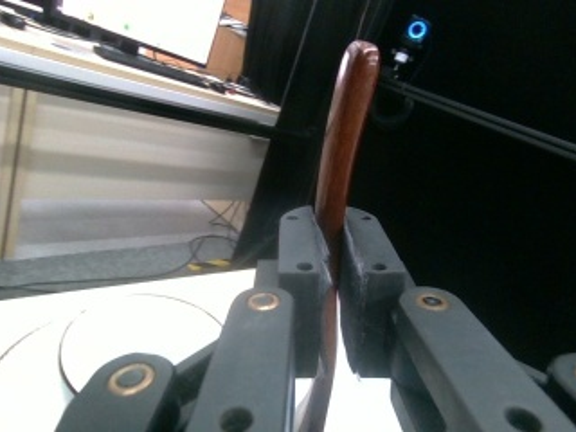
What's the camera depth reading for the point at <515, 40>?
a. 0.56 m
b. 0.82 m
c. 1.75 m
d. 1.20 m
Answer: d.
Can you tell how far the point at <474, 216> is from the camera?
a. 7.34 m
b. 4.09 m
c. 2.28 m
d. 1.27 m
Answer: d.
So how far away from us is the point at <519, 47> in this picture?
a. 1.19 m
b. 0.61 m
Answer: a.
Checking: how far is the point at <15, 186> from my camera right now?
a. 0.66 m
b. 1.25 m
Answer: b.
